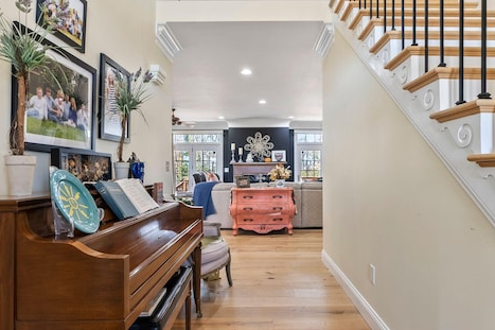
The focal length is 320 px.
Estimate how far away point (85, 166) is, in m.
1.63
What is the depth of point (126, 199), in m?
1.57
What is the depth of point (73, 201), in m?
1.17
